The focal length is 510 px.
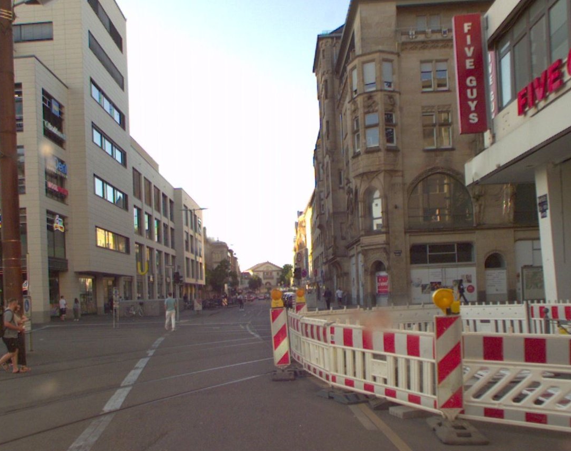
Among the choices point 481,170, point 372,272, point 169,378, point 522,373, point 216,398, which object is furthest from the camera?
point 372,272

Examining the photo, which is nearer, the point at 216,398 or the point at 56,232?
the point at 216,398

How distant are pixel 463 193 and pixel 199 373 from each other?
99.7 feet

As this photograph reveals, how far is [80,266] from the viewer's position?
1584 inches

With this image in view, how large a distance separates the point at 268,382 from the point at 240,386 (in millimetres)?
718

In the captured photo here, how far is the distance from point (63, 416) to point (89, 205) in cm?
3771

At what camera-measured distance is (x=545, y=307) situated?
30.8 feet

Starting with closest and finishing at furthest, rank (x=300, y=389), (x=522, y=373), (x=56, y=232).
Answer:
1. (x=300, y=389)
2. (x=522, y=373)
3. (x=56, y=232)

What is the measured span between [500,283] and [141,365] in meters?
30.2

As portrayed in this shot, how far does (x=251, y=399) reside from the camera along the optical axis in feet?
22.6

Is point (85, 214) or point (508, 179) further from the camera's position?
point (85, 214)

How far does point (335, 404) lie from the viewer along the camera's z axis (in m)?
6.59

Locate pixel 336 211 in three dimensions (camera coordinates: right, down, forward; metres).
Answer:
(4.39, -1.07, 47.18)

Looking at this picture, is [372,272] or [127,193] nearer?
[372,272]

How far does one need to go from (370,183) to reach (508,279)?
36.7ft

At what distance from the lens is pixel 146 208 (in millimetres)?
65686

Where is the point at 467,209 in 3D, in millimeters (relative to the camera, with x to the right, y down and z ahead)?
(12128, -896, 36058)

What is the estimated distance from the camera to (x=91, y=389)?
8.16 meters

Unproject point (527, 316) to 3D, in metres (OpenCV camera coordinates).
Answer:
(5.18, 1.97, 11.36)

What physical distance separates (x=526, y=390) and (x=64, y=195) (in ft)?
130

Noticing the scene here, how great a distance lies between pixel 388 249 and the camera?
1384 inches

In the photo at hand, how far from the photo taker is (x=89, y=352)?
13.7m

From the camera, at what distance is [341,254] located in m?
46.6
